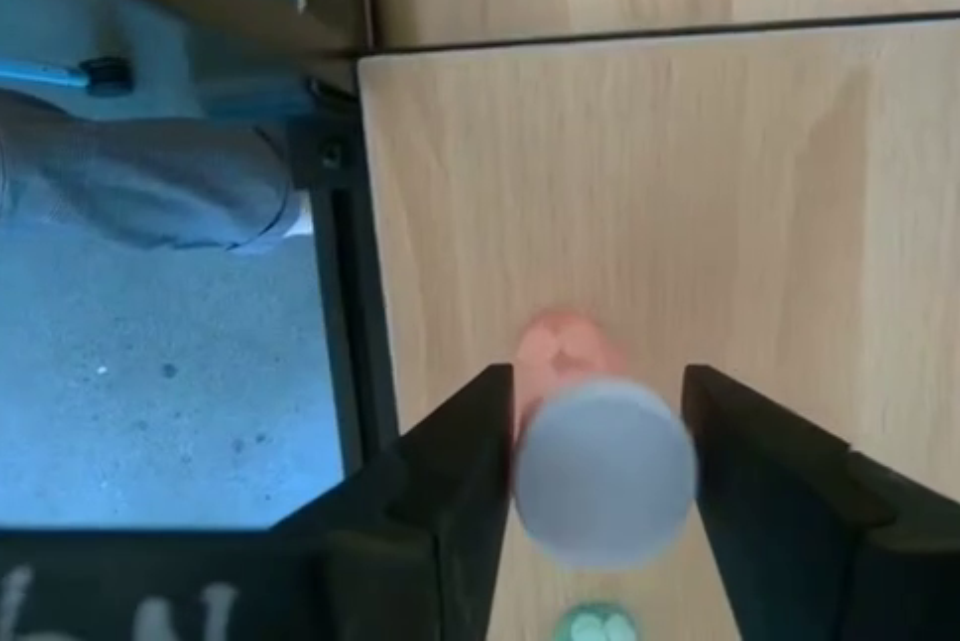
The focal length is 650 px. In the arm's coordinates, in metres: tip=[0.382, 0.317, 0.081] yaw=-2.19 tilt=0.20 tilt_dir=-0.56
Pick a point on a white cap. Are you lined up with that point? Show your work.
White cap: pixel (607, 461)
Where the gripper would land: (606, 391)
Offset right in the picture ≈ -0.002 m
Offset up in the picture ≈ -0.003 m
Picture right, in the arm's axes = (cos(yaw), sin(yaw)) = (cos(-2.19), sin(-2.19)) = (-0.580, -0.814)
Picture up, in the arm's axes = (-sin(yaw), cos(yaw)) = (0.814, -0.580)
Move = offset right * picture right + offset up * picture up = -0.002 * (-0.580, -0.814) + (-0.003) * (0.814, -0.580) = (-0.001, 0.003) m
New position = tip + move = (0.382, 0.317) + (-0.001, 0.003) = (0.381, 0.320) m
Length of the move = sqrt((-0.001)^2 + 0.003^2) = 0.003 m
Lined up (within 0.02 m)? 0.003 < 0.02, so yes
